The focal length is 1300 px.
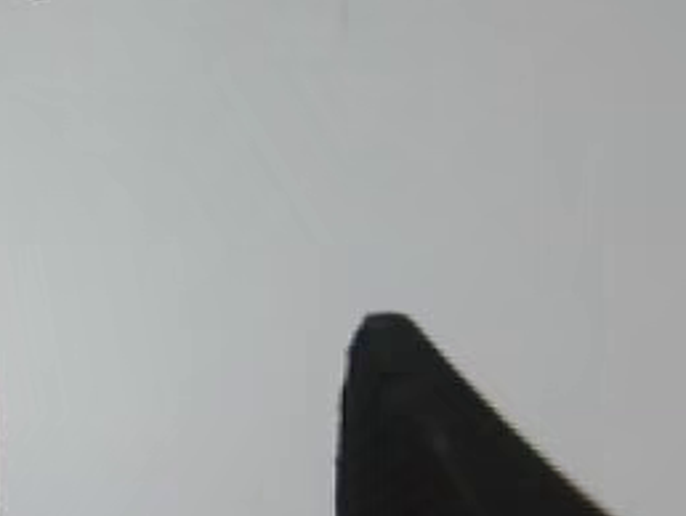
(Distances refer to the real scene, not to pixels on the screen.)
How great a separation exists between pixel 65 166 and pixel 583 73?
0.547 feet

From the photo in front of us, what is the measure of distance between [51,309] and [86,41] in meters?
0.097

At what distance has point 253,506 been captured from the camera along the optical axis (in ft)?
1.118

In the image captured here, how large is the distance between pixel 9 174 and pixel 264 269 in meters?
0.082

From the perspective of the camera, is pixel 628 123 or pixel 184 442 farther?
pixel 628 123

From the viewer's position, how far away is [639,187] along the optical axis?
40.4 cm

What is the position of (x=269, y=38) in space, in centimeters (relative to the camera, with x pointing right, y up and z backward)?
(-2.3, 7.1, -41.8)

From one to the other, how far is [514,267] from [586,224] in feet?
0.089

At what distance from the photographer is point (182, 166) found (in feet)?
1.276

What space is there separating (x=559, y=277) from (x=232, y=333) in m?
0.095

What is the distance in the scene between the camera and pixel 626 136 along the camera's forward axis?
0.413m

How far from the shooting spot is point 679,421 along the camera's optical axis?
36.7 cm

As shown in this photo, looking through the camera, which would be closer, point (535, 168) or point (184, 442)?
point (184, 442)

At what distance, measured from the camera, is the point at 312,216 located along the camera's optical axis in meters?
0.386

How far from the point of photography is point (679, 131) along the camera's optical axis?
41.6cm

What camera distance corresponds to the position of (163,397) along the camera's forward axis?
13.87 inches

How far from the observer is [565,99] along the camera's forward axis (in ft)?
1.370

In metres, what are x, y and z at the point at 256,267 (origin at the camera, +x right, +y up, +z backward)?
(-0.025, -0.003, -0.375)

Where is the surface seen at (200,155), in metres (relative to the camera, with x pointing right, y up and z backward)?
(-0.043, 0.031, -0.392)

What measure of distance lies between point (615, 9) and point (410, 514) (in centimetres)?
36.5
